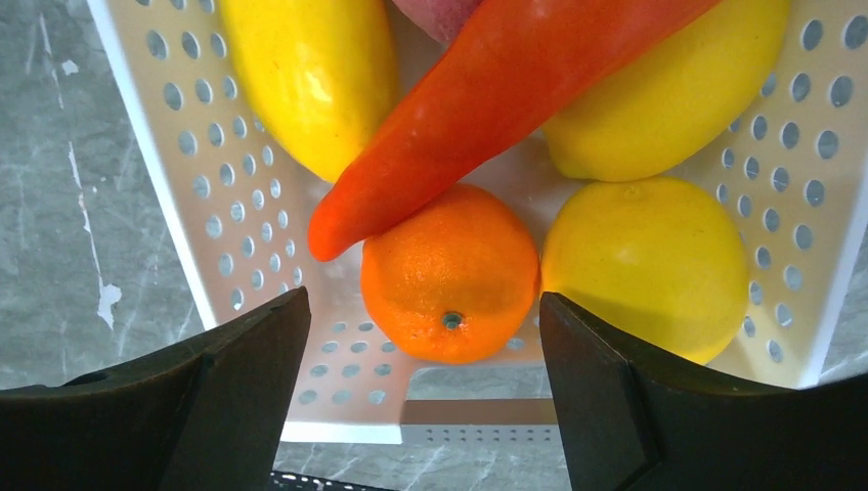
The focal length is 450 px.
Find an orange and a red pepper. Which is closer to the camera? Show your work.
Orange: at (450, 266), depth ≈ 15.5 cm
Red pepper: at (534, 48), depth ≈ 11.4 cm
Compare the depths: 11.4 < 15.5
Answer: red pepper
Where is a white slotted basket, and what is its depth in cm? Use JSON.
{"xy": [782, 166], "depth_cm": 15.9}
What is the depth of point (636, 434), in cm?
7.5
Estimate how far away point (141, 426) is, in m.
0.066
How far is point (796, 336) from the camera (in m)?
0.155
